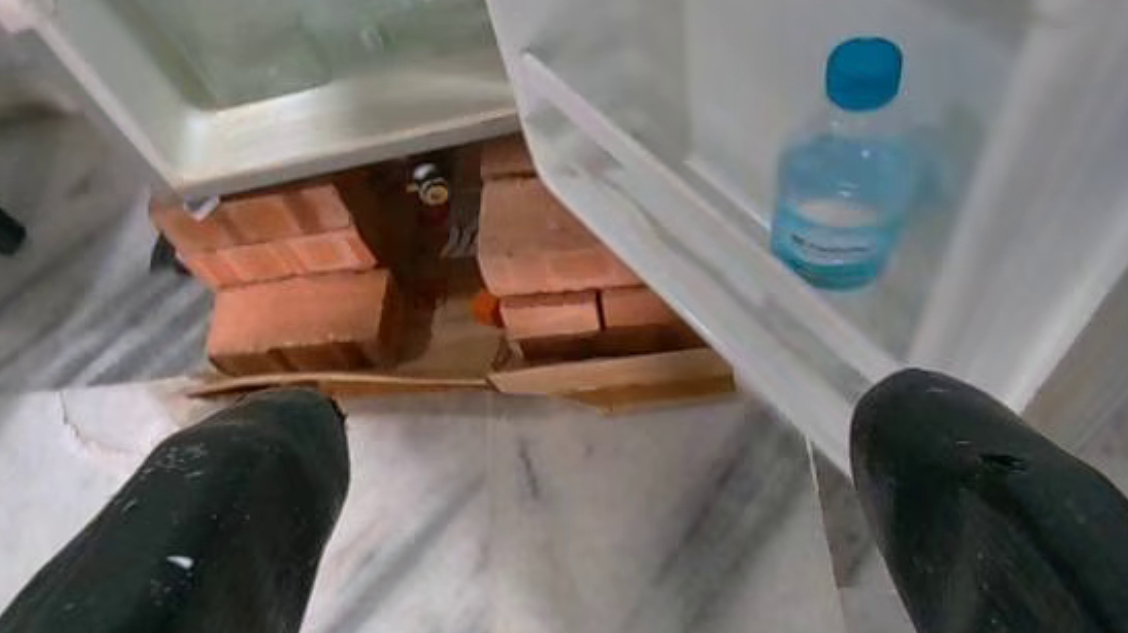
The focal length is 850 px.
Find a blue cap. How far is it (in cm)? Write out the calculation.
Position in the image: (865, 67)
Endpoints: (825, 74), (900, 74)
Size in pixels = 900 - 825 = 75 px
Real size ~ 2.8 cm
Depth = focal length * real size / size in pixels = 850 * 2.8 / 75 = 31.7 cm
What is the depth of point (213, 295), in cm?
104.9
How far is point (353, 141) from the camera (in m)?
0.78
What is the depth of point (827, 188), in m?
0.39
